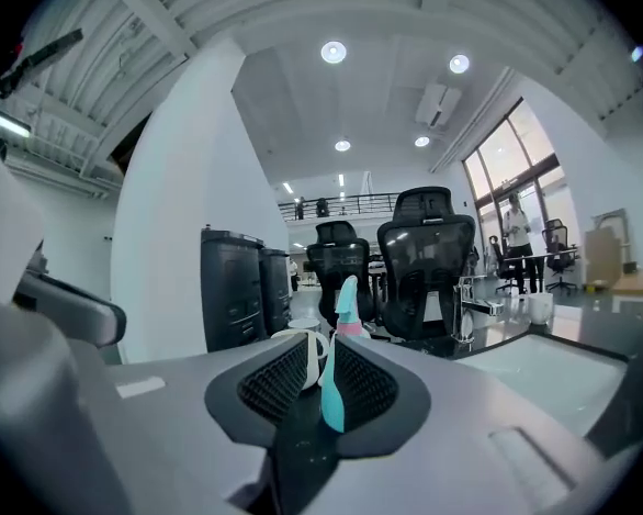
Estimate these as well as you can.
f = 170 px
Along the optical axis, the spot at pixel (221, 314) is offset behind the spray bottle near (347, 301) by sixty-two centimetres.
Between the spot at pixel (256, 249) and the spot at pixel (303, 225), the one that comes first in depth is the spot at pixel (256, 249).
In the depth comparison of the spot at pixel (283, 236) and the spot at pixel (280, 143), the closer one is the spot at pixel (283, 236).
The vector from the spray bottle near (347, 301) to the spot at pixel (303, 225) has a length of five hundred ninety-three centimetres.
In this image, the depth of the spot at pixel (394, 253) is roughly eighty centimetres.
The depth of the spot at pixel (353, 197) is six hundred twenty-two centimetres.
